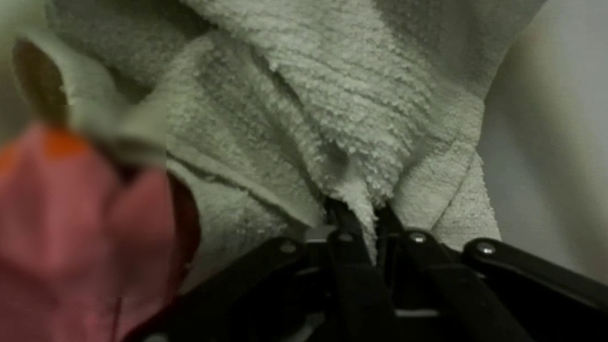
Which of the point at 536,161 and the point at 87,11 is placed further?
the point at 536,161

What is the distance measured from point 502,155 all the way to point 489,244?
7.5cm

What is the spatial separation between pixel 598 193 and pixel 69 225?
213mm

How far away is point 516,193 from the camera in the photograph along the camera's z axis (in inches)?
7.49

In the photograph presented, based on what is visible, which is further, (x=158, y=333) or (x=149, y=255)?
(x=149, y=255)

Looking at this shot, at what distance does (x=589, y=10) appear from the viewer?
0.556 feet

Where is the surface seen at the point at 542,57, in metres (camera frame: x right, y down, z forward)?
(0.098, -0.047, 0.174)

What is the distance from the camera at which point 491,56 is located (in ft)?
0.511

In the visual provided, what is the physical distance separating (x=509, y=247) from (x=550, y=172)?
83mm

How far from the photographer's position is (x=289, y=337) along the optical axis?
0.122 metres

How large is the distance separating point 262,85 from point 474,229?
9.2 cm

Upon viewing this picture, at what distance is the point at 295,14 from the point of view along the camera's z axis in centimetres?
12.7

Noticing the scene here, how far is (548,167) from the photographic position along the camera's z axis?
18.7cm

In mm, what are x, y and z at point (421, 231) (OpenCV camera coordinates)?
(37, 19, 133)

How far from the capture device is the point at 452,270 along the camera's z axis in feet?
0.346

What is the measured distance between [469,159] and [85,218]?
132 millimetres

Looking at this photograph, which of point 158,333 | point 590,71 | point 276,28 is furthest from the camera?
point 590,71

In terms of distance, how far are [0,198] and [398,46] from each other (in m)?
0.133

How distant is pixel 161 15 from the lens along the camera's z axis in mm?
134

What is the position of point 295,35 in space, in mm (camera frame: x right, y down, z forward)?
(-3, -42, 127)

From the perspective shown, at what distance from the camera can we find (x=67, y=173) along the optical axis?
0.393 ft

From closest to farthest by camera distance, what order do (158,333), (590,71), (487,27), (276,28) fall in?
(158,333)
(276,28)
(487,27)
(590,71)

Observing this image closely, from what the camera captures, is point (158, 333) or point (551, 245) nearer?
point (158, 333)
